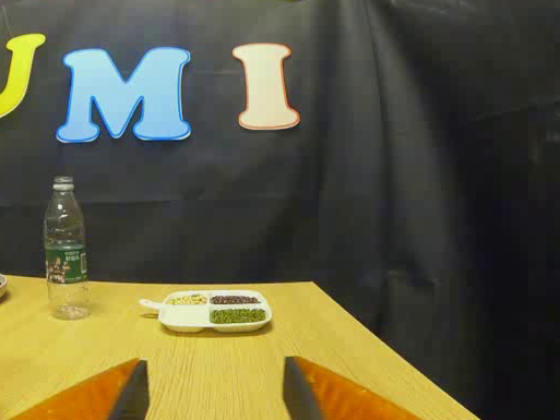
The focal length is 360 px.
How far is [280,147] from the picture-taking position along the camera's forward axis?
2.909ft

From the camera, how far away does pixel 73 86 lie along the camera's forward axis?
30.37 inches

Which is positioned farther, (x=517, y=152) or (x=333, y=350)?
(x=517, y=152)

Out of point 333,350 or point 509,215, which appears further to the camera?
point 509,215

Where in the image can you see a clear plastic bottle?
[67, 249]

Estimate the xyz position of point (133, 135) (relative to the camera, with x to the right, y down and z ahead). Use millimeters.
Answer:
(-353, -214, 811)

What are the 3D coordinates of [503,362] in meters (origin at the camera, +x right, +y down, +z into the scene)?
(0.523, 0.377, 0.620)

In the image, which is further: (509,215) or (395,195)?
(395,195)

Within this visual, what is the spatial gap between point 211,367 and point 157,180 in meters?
0.61

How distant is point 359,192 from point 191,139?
0.44 metres

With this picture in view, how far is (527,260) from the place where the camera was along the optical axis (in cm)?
61.2

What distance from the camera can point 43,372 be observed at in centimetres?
25.1

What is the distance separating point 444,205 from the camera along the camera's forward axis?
77.6 cm

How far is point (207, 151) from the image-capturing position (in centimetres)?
85.2

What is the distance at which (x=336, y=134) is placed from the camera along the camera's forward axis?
35.30 inches

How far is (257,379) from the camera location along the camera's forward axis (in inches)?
11.82

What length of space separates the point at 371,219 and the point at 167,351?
63.4 cm

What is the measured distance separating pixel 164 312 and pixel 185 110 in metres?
0.60
